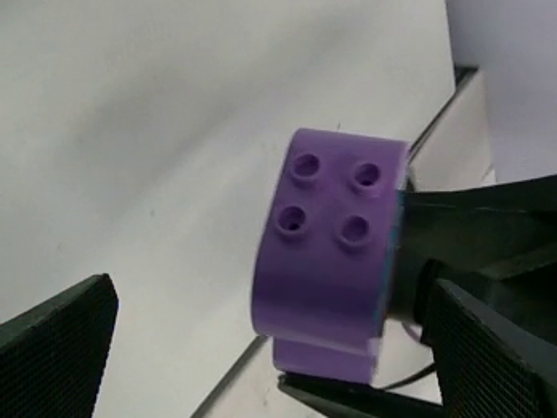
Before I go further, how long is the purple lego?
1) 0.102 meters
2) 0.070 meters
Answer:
2
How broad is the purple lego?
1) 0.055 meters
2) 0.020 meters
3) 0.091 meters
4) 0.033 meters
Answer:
4
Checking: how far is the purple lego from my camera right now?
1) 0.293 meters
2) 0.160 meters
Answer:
2
